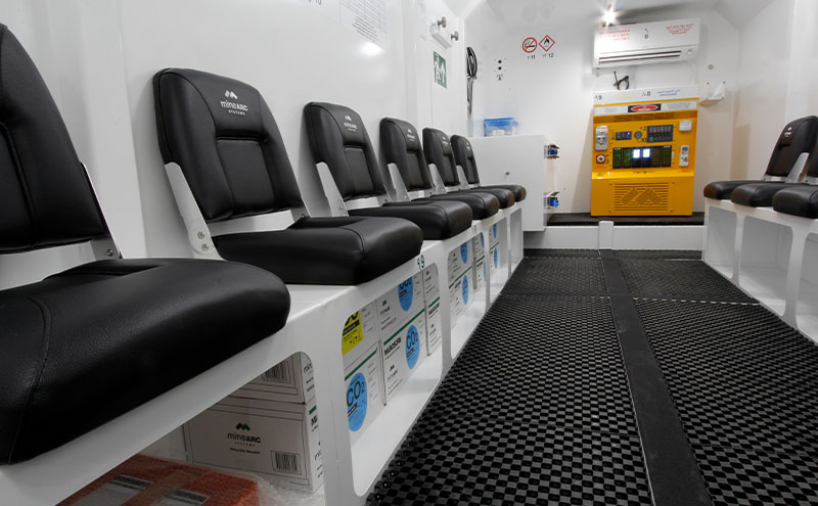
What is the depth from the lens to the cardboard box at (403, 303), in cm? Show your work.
Edges: (421, 273), (384, 342)
Actual size across the view ≈ 25.9 cm
Size in the image = √((421 − 384)² + (342 − 273)²) = 78 px
Focal length ≈ 480 px
Distance from the camera = focal length × actual size / size in the image = 480 × 25.9 / 78 = 159.4 cm
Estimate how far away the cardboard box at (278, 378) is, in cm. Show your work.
Edges: (232, 396), (303, 352)
Actual size across the view ≈ 17.0 cm
Size in the image = √((303 − 232)² + (396 − 352)²) = 84 px
Distance from the camera = focal length × actual size / size in the image = 480 × 17.0 / 84 = 97.1 cm
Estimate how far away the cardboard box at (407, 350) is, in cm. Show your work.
Edges: (423, 309), (388, 403)
Actual size across the view ≈ 33.5 cm
Size in the image = √((423 − 388)² + (403 − 309)²) = 100 px
Distance from the camera = focal length × actual size / size in the image = 480 × 33.5 / 100 = 160.8 cm
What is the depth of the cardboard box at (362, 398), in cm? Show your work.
Edges: (378, 342), (353, 442)
Actual size across the view ≈ 28.4 cm
Size in the image = √((378 − 353)² + (442 − 342)²) = 103 px
Distance from the camera = focal length × actual size / size in the image = 480 × 28.4 / 103 = 132.3 cm
